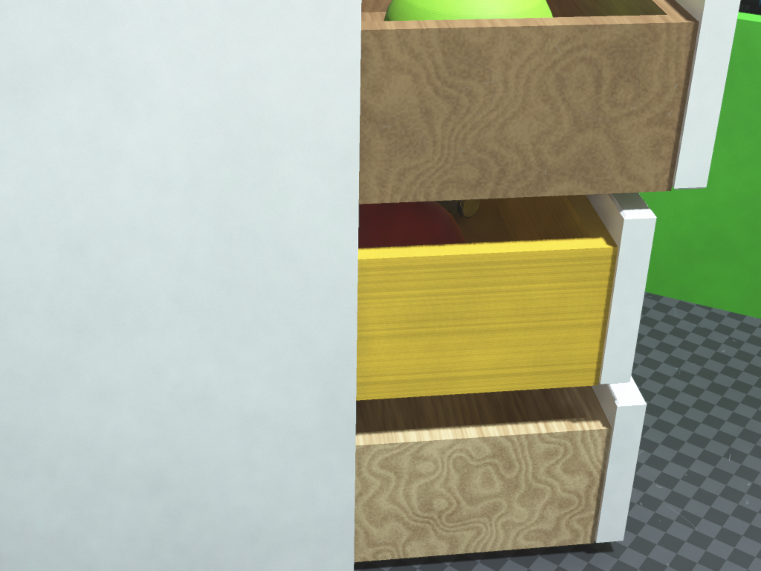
**Tell me the distance from the camera to the spot at (154, 257).
A. 394.6 centimeters B. 39.4 centimeters C. 85.0 centimeters D. 183.1 centimeters**
B.

**When you look at this photo, can you tell me which of the two, the spot at (394, 534) or the spot at (721, 297), is positioned farther away from the camera that took it?
A. the spot at (394, 534) B. the spot at (721, 297)**
B.

**what depth is the spot at (418, 481) at
A. 109.5 centimeters B. 166.2 centimeters C. 47.6 centimeters D. 72.2 centimeters**
C.

